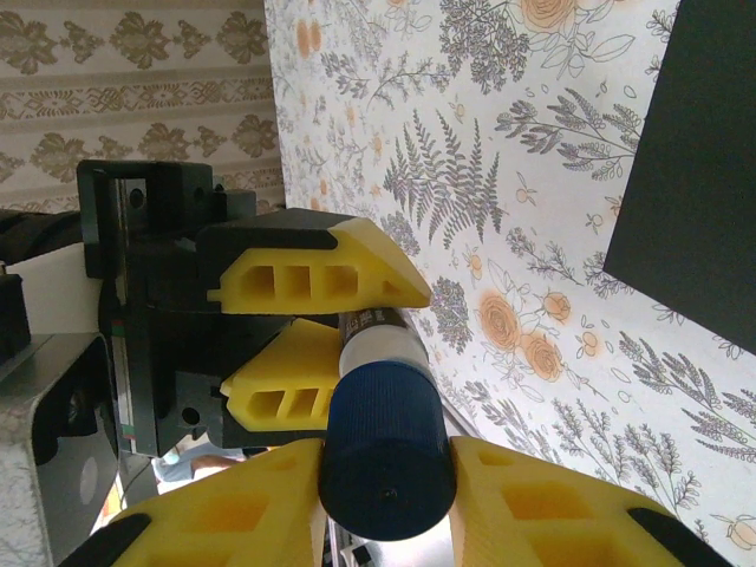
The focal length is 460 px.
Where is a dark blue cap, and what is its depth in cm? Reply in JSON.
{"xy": [386, 484], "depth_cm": 8.1}
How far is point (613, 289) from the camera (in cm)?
22.2
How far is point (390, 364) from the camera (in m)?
0.099
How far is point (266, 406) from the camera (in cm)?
14.5
